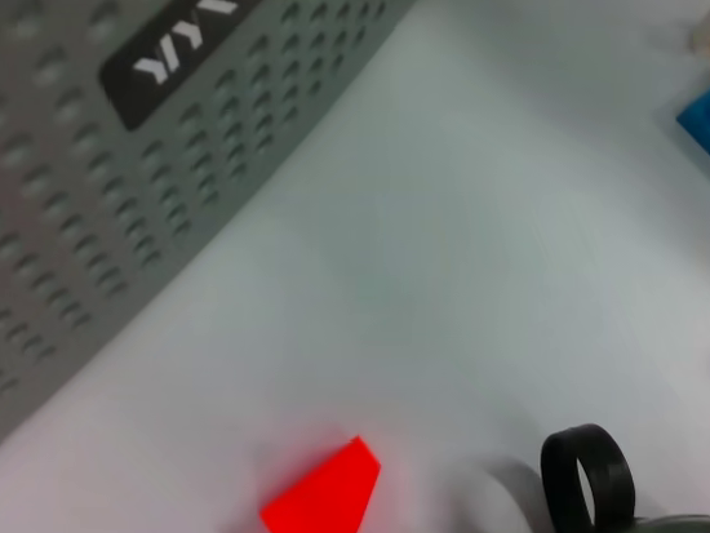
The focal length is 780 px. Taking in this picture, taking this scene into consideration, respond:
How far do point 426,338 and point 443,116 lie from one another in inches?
2.84

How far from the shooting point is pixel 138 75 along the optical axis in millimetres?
129

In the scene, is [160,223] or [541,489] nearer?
[160,223]

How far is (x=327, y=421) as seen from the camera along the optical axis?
0.706ft

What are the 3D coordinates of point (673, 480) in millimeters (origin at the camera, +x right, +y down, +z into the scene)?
(87, 59, 219)

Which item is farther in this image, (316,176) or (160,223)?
(316,176)

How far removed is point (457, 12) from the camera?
260 millimetres

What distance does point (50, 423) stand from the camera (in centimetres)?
20.9

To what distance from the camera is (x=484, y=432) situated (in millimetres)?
218

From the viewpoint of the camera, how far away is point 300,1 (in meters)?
0.164

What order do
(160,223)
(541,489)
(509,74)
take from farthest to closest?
(509,74) → (541,489) → (160,223)

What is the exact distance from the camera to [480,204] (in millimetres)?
240

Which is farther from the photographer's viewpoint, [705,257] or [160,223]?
[705,257]

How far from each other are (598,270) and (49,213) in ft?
0.527

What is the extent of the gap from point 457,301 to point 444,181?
0.038 m

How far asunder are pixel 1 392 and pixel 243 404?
0.064 metres

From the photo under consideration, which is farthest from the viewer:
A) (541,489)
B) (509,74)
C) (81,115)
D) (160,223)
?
(509,74)

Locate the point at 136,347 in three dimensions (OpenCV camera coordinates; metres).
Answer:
(-0.060, 0.022, 0.217)

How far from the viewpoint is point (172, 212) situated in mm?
178

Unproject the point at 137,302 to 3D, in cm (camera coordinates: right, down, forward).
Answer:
(-5.6, 0.9, 20.2)

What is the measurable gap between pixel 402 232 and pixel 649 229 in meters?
0.076

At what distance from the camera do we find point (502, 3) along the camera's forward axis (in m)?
0.263

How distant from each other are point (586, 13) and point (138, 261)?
17.3 cm
